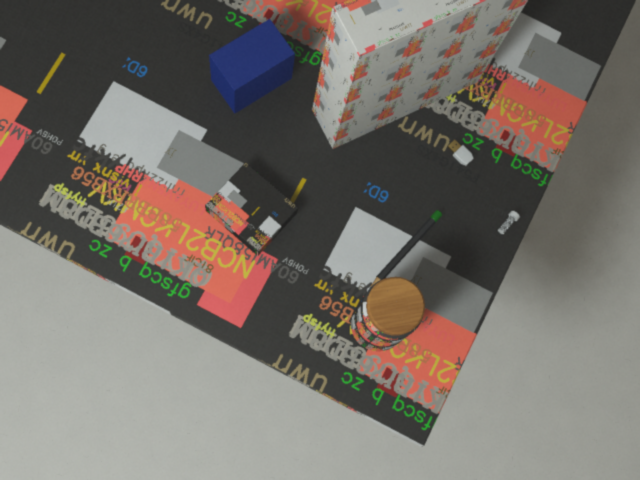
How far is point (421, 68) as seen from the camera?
40.48 inches

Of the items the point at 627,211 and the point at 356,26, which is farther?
the point at 627,211

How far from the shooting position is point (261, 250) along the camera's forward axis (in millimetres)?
1117

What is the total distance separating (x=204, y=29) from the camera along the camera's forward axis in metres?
1.186

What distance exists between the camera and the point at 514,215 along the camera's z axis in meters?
1.151

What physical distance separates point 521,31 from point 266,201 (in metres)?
0.398

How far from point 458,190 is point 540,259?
83.7cm

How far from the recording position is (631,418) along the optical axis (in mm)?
1891

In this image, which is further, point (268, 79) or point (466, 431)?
point (466, 431)

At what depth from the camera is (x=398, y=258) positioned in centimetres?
113.2

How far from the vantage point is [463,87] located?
118.8cm

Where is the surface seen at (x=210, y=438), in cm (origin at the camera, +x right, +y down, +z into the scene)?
(-20.6, 37.4, 182.1)

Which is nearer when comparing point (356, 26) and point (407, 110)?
point (356, 26)

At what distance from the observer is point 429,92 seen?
113.4 centimetres

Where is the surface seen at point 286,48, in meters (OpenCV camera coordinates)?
(-0.038, -0.219, 1.108)

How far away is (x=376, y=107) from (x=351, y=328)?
253 millimetres

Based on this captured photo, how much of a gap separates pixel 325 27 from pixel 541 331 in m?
0.948
